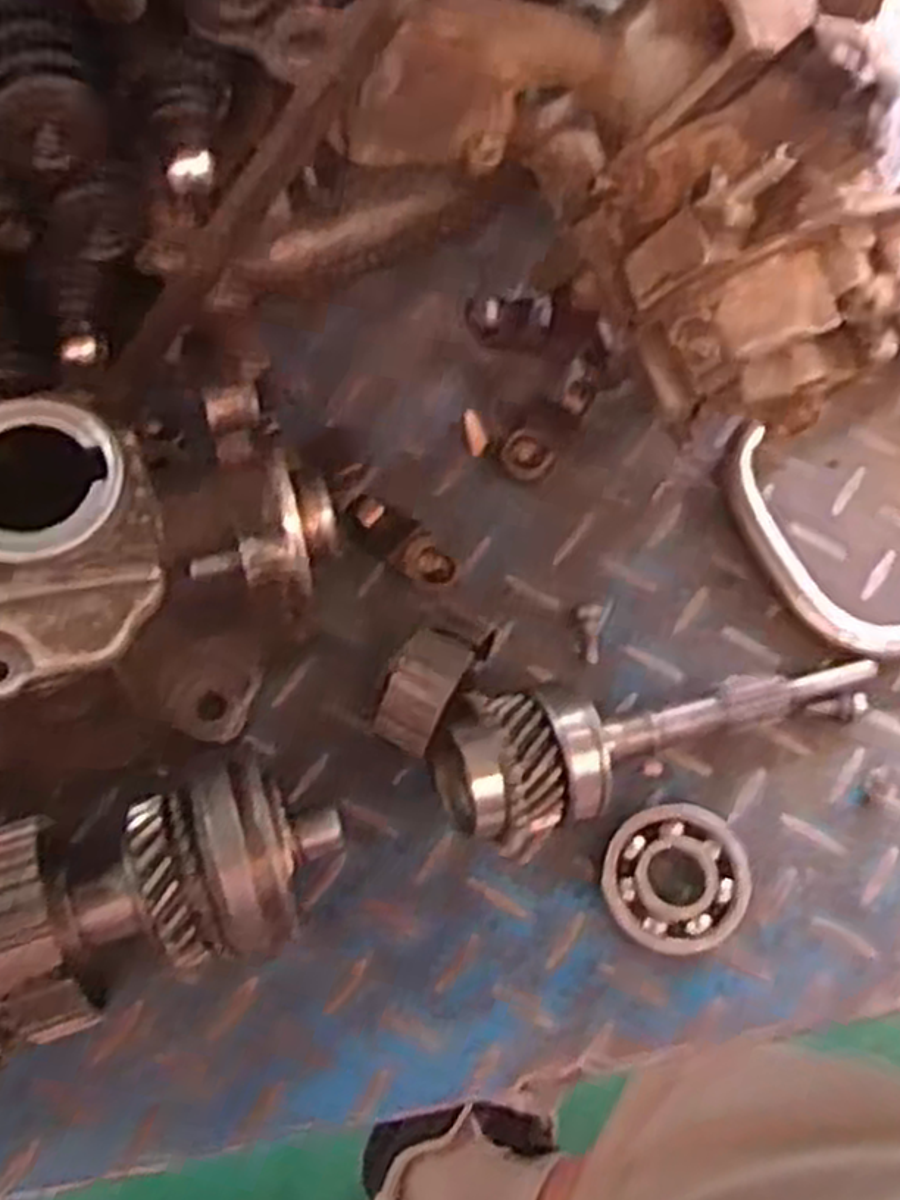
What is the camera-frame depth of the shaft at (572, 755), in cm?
41.1
